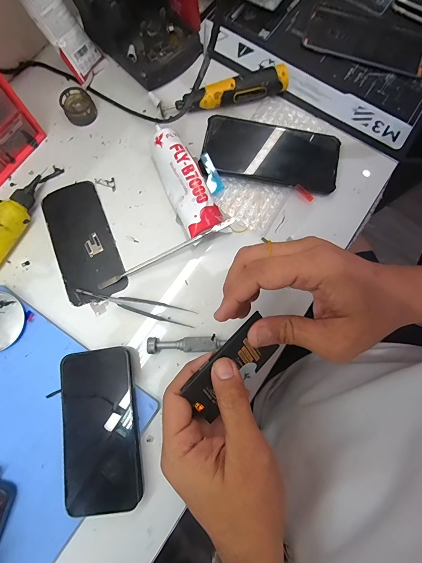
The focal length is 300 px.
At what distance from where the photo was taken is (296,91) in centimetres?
39.3

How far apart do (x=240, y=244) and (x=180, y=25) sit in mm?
304

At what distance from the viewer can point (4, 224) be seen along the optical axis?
31.8cm

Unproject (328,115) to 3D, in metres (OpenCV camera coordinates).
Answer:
(0.154, -0.216, 0.386)

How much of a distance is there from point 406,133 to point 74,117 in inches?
16.58

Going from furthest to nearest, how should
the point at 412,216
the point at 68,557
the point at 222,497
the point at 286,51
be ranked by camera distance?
the point at 412,216 → the point at 286,51 → the point at 68,557 → the point at 222,497

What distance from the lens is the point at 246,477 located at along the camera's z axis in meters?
0.188

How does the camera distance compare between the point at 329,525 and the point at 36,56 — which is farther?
the point at 36,56

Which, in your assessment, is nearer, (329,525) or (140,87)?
(329,525)

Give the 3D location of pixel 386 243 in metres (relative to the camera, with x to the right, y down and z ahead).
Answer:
(0.666, -0.145, 1.116)

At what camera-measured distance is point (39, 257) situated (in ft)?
1.125

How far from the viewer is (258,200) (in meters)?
0.354

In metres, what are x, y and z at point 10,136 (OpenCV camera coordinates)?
(-0.229, -0.166, 0.338)

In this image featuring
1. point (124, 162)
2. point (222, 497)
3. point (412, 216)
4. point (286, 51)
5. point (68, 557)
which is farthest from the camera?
point (412, 216)

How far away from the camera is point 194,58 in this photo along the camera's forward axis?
0.401m

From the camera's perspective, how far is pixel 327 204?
355 mm

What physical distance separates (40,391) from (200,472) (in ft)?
0.665

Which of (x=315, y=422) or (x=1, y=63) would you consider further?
(x=1, y=63)

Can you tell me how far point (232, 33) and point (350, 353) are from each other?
448 mm

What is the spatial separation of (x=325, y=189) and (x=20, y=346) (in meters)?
0.386

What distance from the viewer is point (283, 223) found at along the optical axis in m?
0.354

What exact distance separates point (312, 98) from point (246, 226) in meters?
0.206

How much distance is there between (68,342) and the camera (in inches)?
12.45
